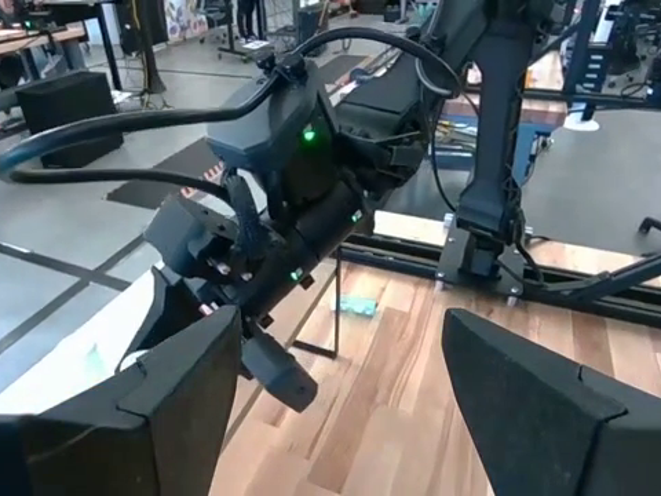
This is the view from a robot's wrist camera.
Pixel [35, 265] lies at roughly 2.25 m from the camera.
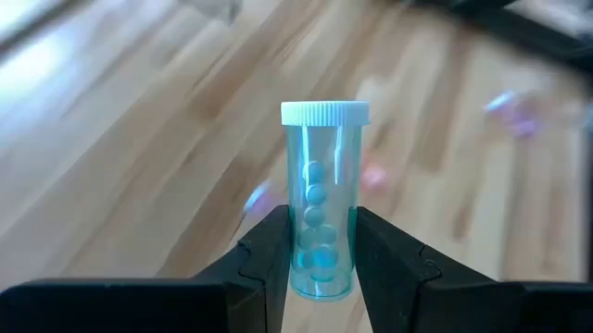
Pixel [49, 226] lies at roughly 0.27 m from the camera.
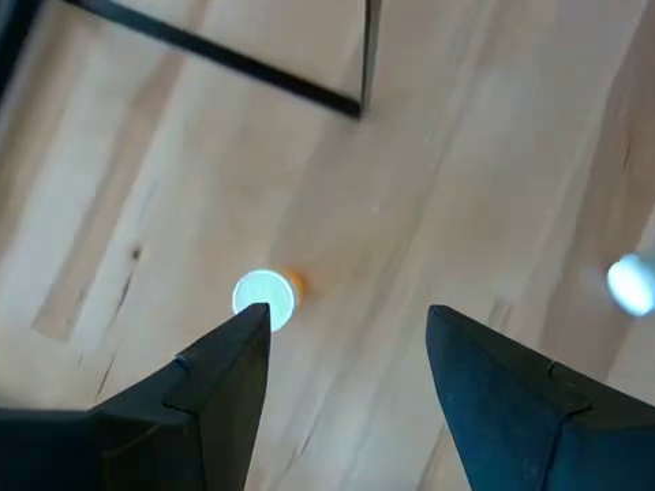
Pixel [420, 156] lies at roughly 0.24 m from the camera.
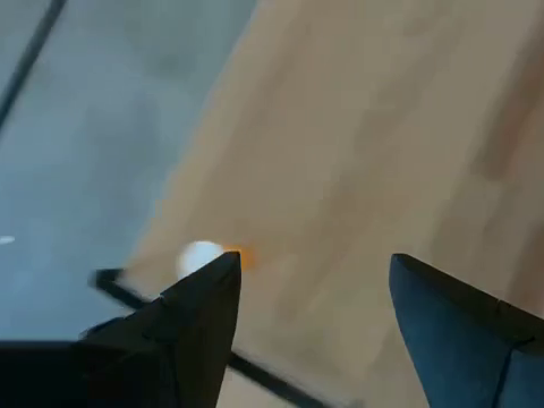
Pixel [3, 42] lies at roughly 1.58 m from the camera.
